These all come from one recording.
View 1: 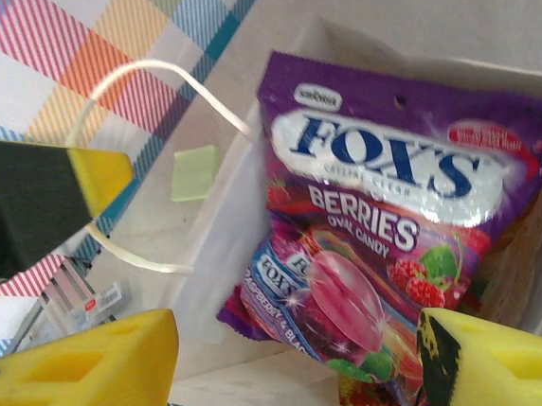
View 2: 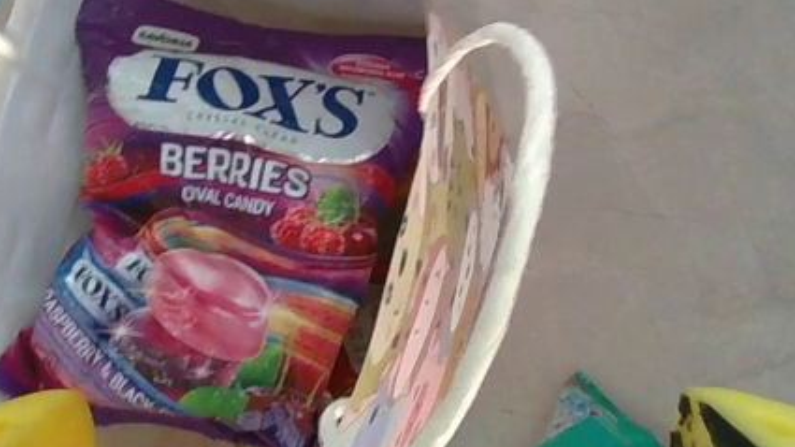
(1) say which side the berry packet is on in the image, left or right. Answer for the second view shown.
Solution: Left
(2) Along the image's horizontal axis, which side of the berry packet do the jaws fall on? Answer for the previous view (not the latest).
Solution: Left
